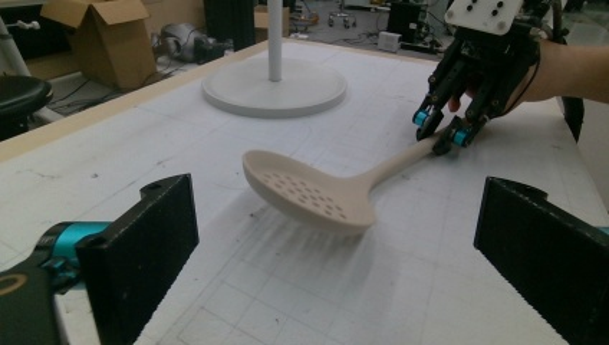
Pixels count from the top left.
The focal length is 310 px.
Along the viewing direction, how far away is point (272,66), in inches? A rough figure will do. 17 in
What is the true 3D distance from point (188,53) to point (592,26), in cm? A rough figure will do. 465 cm
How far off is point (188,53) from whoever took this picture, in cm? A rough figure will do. 237 cm
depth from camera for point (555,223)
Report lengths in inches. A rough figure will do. 3 in
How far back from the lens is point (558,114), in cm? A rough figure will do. 43 cm
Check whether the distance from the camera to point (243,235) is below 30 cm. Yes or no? Yes
